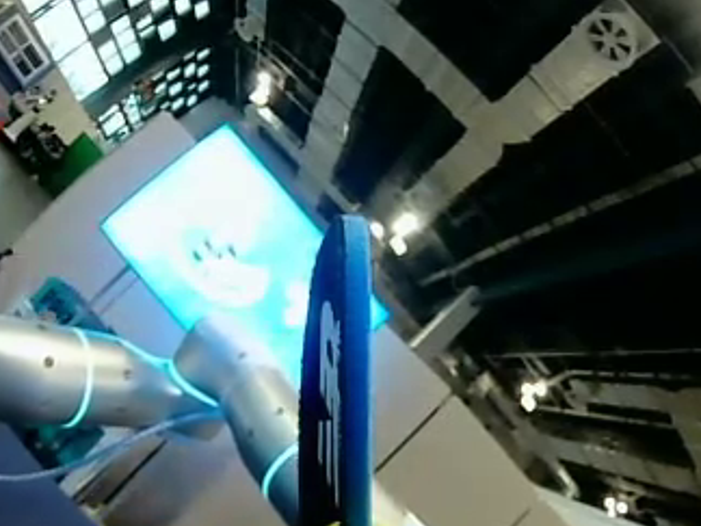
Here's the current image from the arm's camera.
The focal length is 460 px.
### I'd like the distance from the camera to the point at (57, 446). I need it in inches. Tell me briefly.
The depth of the point at (57, 446) is 58.6 in.

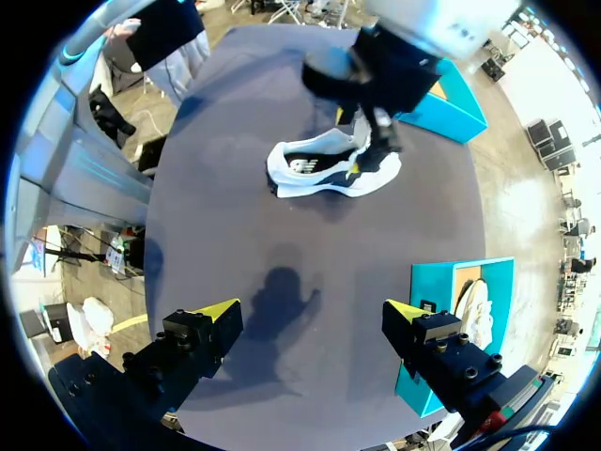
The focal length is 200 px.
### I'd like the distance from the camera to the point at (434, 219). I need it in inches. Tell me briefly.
The depth of the point at (434, 219) is 17.6 in.

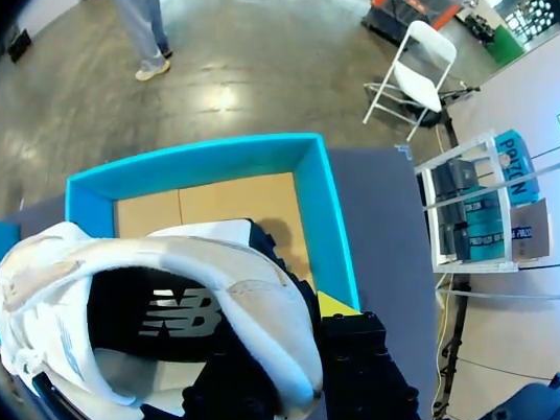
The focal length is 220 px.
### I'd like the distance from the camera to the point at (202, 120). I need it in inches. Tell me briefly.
The depth of the point at (202, 120) is 47.7 in.

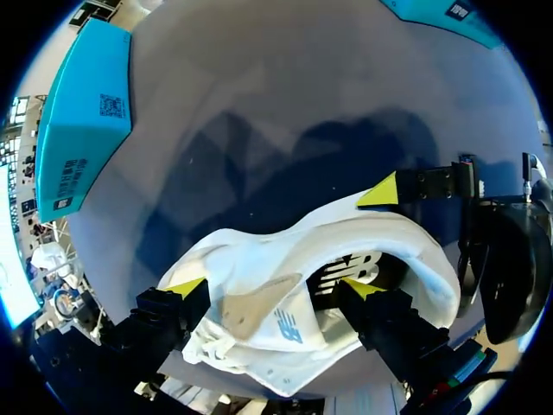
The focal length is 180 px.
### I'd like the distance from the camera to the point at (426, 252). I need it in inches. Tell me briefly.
The depth of the point at (426, 252) is 2.6 in.

